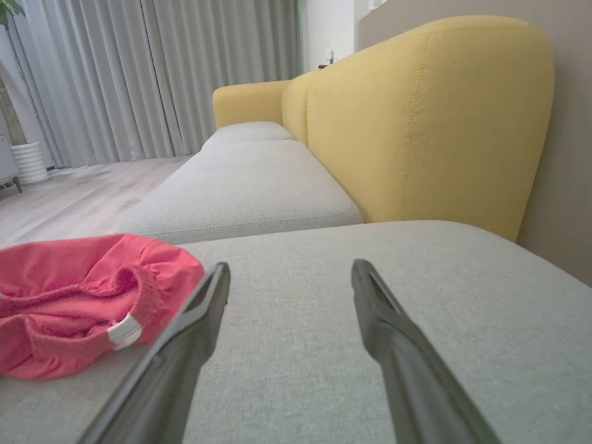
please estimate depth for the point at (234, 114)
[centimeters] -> 280.9 centimeters
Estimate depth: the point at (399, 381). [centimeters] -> 6.6 centimeters
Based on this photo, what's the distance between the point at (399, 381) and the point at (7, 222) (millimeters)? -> 2567 millimeters
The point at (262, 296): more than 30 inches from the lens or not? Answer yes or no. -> no
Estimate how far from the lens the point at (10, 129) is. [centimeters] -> 271.3 centimeters
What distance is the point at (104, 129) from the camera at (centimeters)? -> 344.8 centimeters
